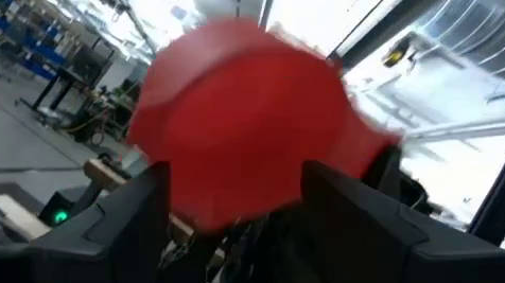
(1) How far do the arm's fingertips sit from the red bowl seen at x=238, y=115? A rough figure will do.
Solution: 2 centimeters.
